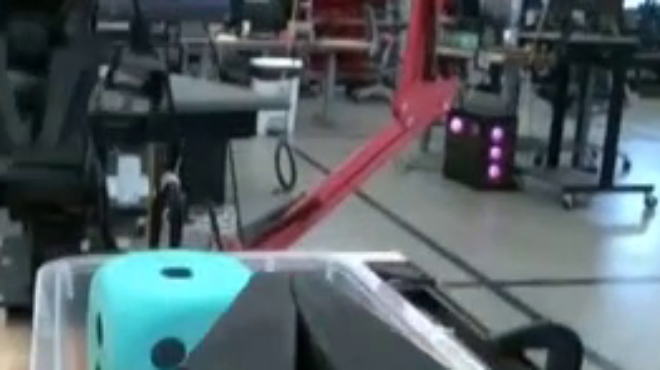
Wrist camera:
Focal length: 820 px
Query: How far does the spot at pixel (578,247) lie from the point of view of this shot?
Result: Somewhere near 405.7 centimeters.
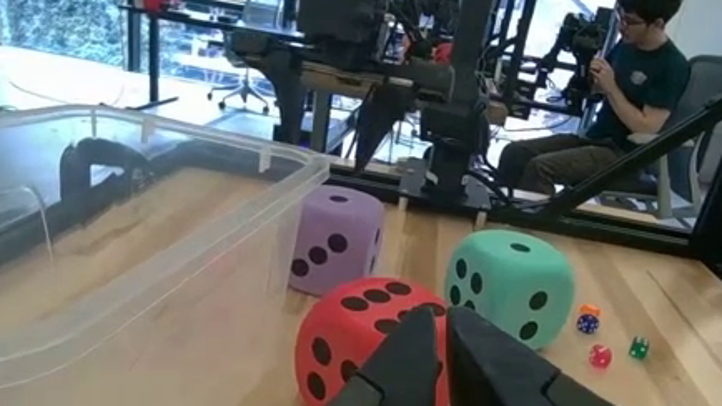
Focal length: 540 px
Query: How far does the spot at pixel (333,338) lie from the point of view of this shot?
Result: Somewhere near 30.4 centimeters.
